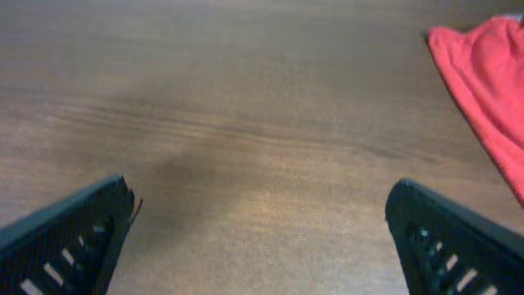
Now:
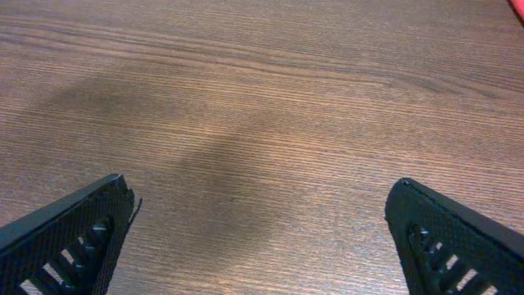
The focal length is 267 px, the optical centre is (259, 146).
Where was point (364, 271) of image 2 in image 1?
out of view
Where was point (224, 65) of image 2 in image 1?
[228, 138]
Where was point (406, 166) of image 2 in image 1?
[365, 218]
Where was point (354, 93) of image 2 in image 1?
[327, 160]
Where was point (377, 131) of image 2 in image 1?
[343, 190]
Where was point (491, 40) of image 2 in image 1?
[432, 116]
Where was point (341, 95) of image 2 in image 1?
[316, 162]
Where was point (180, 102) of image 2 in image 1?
[195, 168]
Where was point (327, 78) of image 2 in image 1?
[306, 148]
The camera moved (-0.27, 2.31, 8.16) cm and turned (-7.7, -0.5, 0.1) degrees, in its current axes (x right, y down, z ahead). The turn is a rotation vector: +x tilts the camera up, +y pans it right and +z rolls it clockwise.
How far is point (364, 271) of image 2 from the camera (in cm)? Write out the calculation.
In image 1: out of view, so can't triangulate
Depth ≈ 18.1 cm
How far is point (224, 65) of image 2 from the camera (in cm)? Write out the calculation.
In image 1: (228, 138)
Lens distortion: small
With the camera's turn undone = (228, 138) rotated by (7.7, 0.5, -0.1) degrees = (230, 102)
Shift in y = 102 - 65 = 37 px
Pixels from centre = 102 - 146 = -44 px
Depth = (focal length · move down - pixels from centre · move ahead) / shift = (267 · 2.31 - (-44) · 8.16) / 37 = (616.77 - (-359.04)) / 37 = 975.81 / 37 = 26.4 cm
